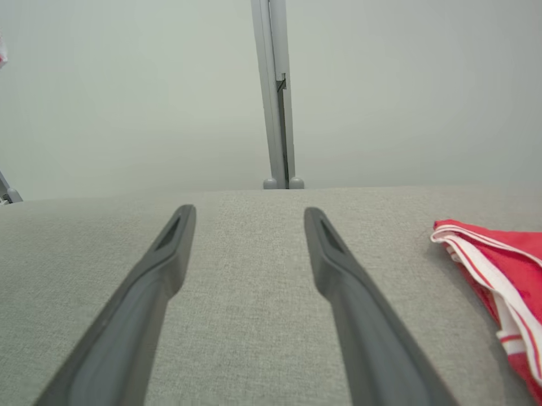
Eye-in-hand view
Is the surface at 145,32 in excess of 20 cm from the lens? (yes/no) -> Yes
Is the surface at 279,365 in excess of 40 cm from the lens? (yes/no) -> No
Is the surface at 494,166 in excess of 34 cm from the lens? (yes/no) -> Yes
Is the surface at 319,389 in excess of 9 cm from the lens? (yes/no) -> Yes
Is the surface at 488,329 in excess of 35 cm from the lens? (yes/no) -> No
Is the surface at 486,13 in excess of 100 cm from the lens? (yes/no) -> No
